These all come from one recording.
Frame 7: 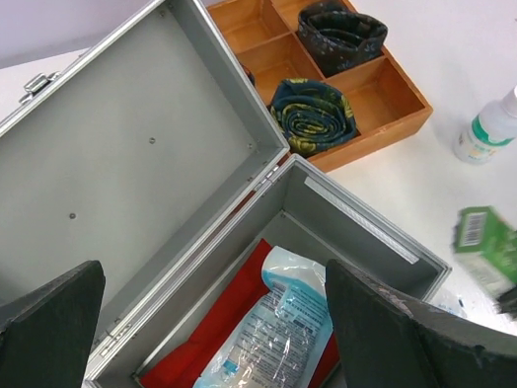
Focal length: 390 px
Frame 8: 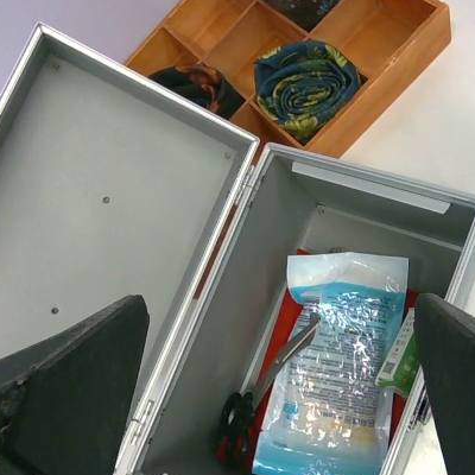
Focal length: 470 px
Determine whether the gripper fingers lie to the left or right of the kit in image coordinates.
left
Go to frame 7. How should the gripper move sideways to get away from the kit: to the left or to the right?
right
